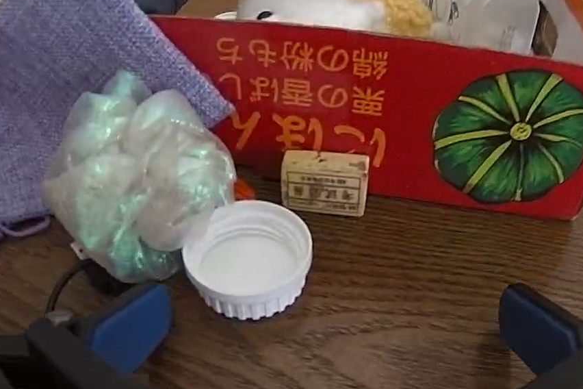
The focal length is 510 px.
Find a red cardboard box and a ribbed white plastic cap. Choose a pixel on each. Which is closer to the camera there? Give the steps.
Red cardboard box: at (404, 110), depth ~ 17.6 cm
Ribbed white plastic cap: at (248, 261), depth ~ 15.4 cm
Depths: 15.4 < 17.6
Closer to the camera: ribbed white plastic cap
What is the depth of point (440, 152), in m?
0.184
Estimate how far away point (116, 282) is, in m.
0.159
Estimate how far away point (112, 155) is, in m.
0.140
